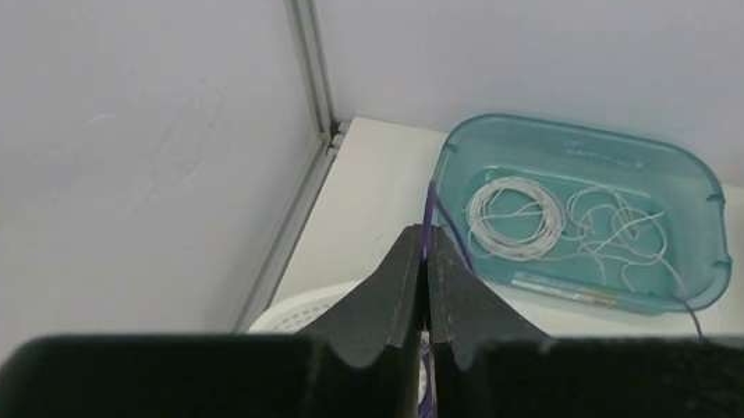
<question>Could you tell me how far apart the metal frame post @ (296, 11) and the teal bin @ (694, 197) really are?
(1) 12.9 centimeters (2) 27.5 centimeters (3) 58.4 centimeters (4) 6.1 centimeters</question>
<answer>3</answer>
<question>Along whichever side is longest, how long is the teal bin?
(1) 19.6 centimeters (2) 36.6 centimeters</question>
<answer>2</answer>
<question>Give me the depth of the metal frame post.
(1) 72.0 centimeters (2) 29.1 centimeters (3) 45.8 centimeters (4) 113.1 centimeters</question>
<answer>1</answer>
<question>What's the distance from my viewpoint to the teal bin?
(1) 33.1 centimeters (2) 72.6 centimeters (3) 107.5 centimeters (4) 49.0 centimeters</question>
<answer>2</answer>
